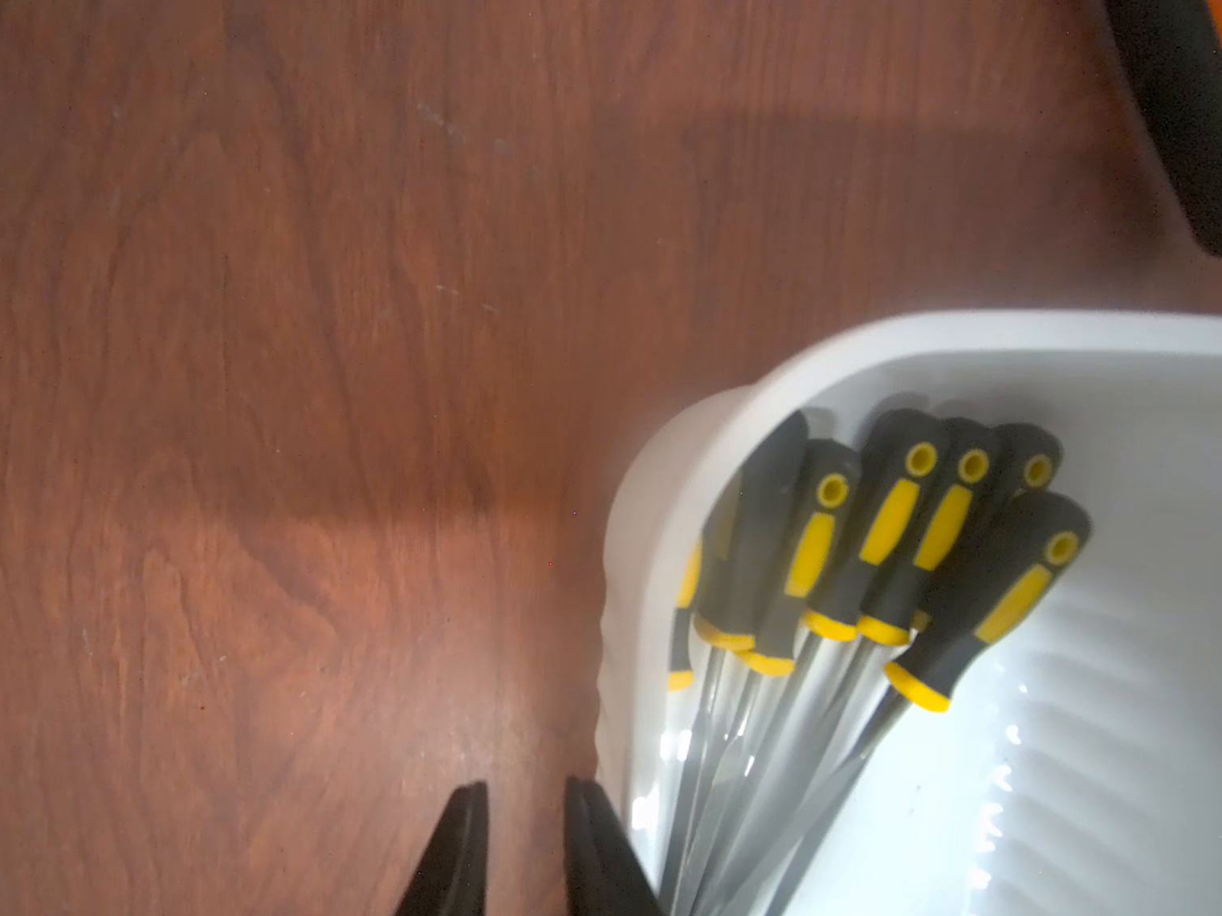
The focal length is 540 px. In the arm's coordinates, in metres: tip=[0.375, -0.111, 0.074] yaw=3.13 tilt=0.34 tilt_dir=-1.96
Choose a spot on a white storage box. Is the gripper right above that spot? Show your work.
White storage box: pixel (1085, 817)
Going straight down, the gripper lands at: (508, 639)
Error right in the picture ≈ 0.182 m
Error up in the picture ≈ -0.059 m
Picture right, in the arm's axes = (cos(yaw), sin(yaw)) = (cos(3.13), sin(3.13)) = (-1.000, 0.012)
Picture up, in the arm's axes = (-sin(yaw), cos(yaw)) = (-0.012, -1.000)
Move = error right * picture right + error up * picture up = 0.182 * (-1.000, 0.012) + (-0.059) * (-0.012, -1.000) = (-0.181, 0.061) m
Goal = tip + move = (0.375, -0.111) + (-0.181, 0.061) = (0.194, -0.050) m
Distance to move = sqrt((-0.181)^2 + 0.061^2) = 0.191 m
Lined up (within 0.02 m)? 0.191 >= 0.02, so no
